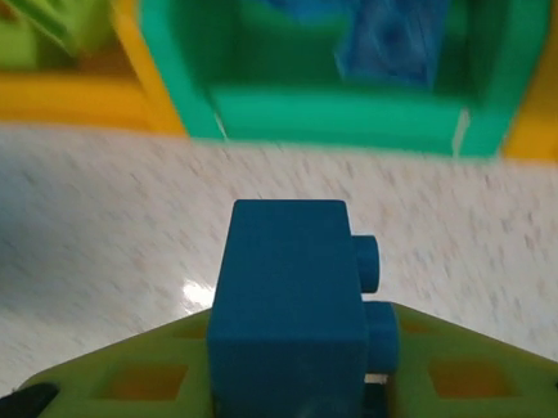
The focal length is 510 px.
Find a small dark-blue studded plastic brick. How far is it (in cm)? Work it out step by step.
Pixel: (287, 306)
Opposite edges: (210, 322), (397, 322)
Span in pixels = 397 - 210 = 187 px
Real span ≈ 2.6 cm
Distance = focal length × real span / span in pixels = 510 × 2.6 / 187 = 7.1 cm
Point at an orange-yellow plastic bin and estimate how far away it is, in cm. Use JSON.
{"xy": [50, 99], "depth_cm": 21.2}
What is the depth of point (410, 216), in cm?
22.7
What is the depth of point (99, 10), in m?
0.218
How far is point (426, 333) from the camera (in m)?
0.077
